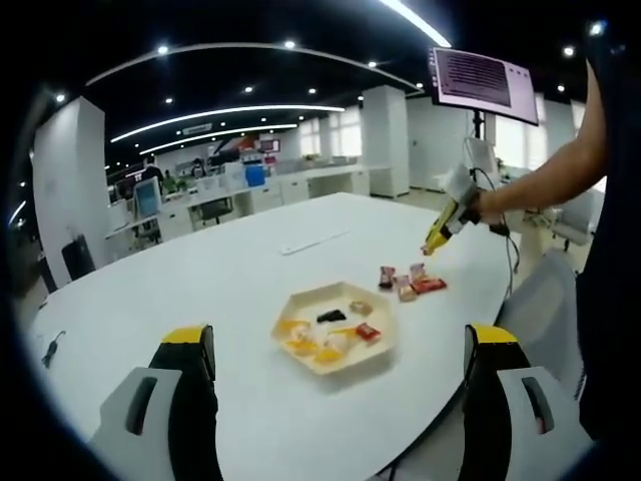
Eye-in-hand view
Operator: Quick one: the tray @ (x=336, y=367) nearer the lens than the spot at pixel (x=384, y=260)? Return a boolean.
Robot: True
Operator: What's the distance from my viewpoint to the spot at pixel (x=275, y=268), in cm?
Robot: I'd estimate 59.1 cm.
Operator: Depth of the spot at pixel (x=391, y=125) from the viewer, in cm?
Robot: 393.7 cm or so.
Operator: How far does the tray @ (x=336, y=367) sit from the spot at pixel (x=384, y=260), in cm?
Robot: Roughly 37.5 cm in a straight line.
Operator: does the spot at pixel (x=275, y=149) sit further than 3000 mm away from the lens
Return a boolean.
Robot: True
